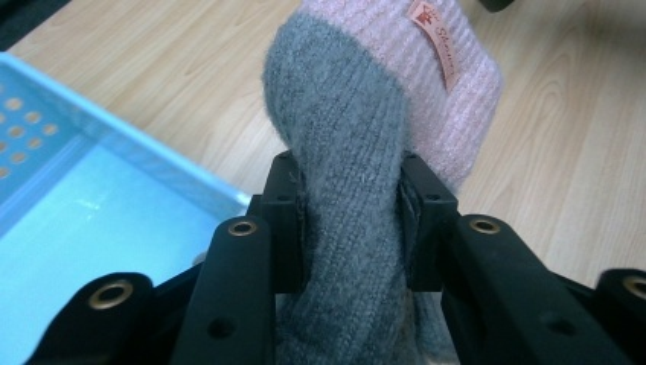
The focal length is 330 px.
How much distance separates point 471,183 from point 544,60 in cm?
15.7

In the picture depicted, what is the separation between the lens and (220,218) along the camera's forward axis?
240mm

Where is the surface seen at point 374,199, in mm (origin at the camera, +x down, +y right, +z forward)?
(5, 14, 88)

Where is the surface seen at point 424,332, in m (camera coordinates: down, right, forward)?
(0.043, 0.029, 0.094)

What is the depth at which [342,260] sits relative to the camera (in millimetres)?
86

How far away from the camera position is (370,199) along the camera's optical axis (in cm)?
8.8

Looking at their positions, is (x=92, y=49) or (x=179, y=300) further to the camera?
(x=92, y=49)

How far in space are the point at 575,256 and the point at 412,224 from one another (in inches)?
8.55

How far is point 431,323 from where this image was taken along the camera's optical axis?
0.094m

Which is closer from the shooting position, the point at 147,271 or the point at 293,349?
the point at 293,349

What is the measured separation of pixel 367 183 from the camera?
0.290ft

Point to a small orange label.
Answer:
(436, 35)

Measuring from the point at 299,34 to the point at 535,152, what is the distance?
0.822ft

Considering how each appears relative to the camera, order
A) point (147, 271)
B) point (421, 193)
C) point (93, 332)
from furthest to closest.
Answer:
point (147, 271)
point (421, 193)
point (93, 332)

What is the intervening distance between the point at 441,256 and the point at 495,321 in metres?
0.026

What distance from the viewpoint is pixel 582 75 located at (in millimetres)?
298

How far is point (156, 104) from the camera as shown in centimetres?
30.1

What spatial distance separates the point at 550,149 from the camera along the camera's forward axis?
267 millimetres
